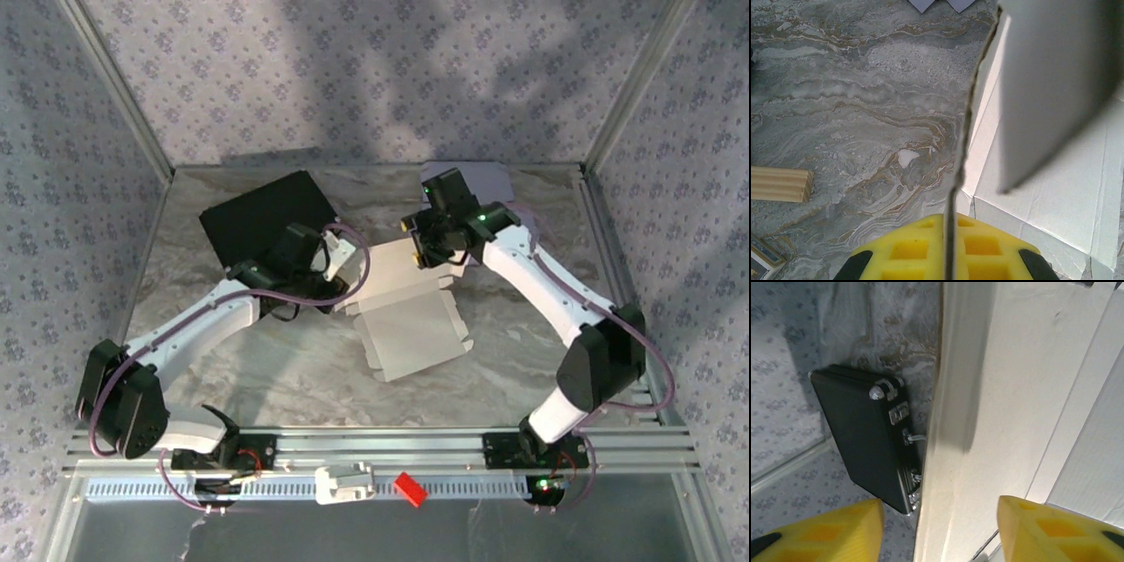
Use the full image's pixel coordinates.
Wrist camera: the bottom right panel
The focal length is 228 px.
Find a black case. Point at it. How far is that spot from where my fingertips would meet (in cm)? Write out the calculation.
Where the fingertips would meet: at (940, 508), depth ≈ 9.3 cm
Black case: at (862, 451), depth ≈ 44.9 cm
Forward = object depth - fingertip depth = 44.9 - 9.3 = 35.6 cm
Right of the fingertips ≈ -15.0 cm
Down from the fingertips ≈ 2.2 cm
Distance = √(forward² + right² + down²) = √(35.6² + (-15.0)² + 2.2²) = 38.7 cm
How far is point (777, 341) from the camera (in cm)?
44.2
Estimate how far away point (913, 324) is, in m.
0.31
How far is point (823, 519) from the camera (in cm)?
7.3
